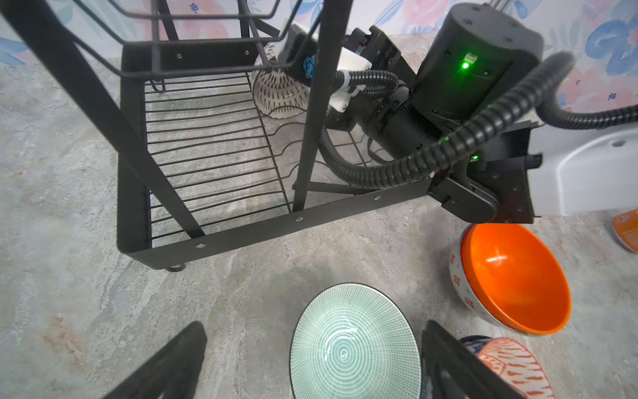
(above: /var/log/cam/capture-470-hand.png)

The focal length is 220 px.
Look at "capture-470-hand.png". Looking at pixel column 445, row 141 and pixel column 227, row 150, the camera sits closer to pixel column 445, row 141.
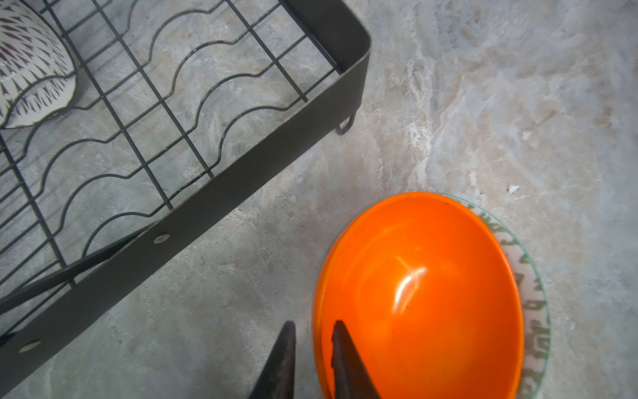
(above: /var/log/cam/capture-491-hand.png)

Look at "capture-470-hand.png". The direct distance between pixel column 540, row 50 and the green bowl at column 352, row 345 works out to 26.5 cm.
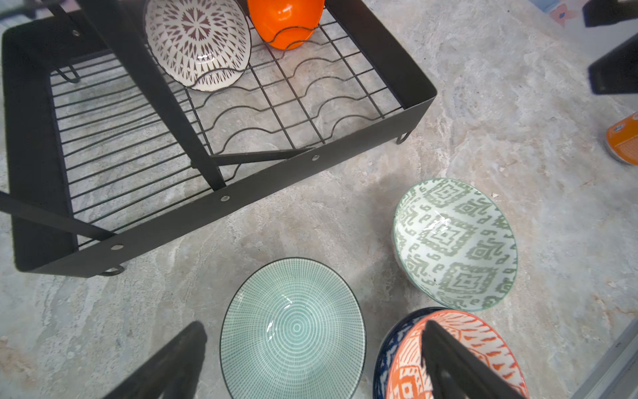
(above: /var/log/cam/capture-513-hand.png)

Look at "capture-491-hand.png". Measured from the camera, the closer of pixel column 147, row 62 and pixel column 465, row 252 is pixel column 465, row 252.
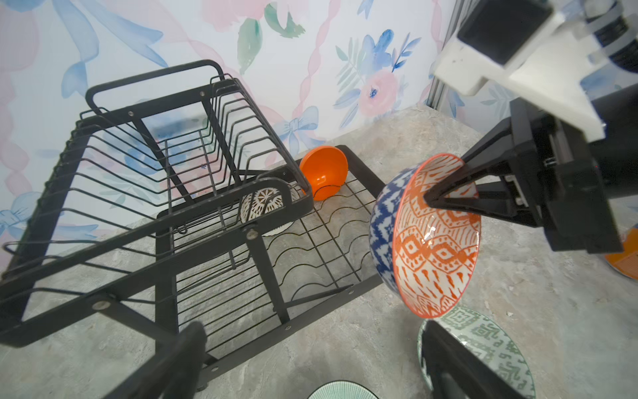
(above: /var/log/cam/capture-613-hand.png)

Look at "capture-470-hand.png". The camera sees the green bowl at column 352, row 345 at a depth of 22.9 cm.
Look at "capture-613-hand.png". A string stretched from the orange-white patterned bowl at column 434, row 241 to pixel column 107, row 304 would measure 25.6 cm.
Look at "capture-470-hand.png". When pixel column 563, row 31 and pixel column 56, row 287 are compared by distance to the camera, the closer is pixel column 56, row 287.
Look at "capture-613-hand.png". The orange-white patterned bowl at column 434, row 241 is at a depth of 21.3 cm.
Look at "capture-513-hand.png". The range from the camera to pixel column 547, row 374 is 22.8 cm.
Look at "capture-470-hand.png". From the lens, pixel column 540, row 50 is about 14.3 cm away.
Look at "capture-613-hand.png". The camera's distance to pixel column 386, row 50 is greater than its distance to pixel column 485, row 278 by 20.8 cm.
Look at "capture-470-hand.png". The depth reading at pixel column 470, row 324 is 27.1 cm.
